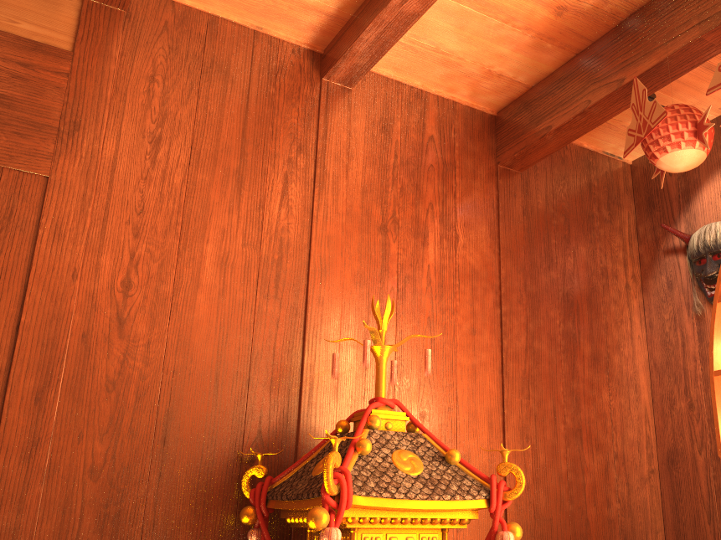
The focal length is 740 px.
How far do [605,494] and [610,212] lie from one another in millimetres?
1257

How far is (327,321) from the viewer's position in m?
2.48

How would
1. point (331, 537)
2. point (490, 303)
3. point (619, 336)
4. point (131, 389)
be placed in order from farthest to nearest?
point (619, 336), point (490, 303), point (131, 389), point (331, 537)

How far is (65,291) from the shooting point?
2.14 m

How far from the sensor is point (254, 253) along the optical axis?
96.0 inches

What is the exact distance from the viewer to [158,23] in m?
2.51

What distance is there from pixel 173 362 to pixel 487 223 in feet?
4.43

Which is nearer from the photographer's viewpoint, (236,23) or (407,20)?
(407,20)

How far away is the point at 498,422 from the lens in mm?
2696

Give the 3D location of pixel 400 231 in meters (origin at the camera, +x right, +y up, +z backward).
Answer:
(0.15, 0.14, -2.73)

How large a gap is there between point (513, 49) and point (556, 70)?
0.21 meters

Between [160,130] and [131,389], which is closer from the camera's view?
[131,389]

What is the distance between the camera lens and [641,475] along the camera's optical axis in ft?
9.69

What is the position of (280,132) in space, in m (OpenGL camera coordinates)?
(-0.27, 0.48, -2.61)

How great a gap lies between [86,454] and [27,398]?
210 millimetres

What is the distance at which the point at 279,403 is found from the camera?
92.0 inches

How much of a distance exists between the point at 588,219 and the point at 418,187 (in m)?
0.89

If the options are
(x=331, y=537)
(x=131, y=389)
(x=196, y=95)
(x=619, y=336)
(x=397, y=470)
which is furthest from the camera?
(x=619, y=336)

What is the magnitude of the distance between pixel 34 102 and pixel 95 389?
853mm

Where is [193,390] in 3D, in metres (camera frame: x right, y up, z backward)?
(-0.48, -0.35, -2.23)

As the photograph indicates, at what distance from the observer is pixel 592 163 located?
3341 mm

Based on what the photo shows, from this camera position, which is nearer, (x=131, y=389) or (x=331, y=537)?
(x=331, y=537)

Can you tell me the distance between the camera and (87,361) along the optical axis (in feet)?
6.96
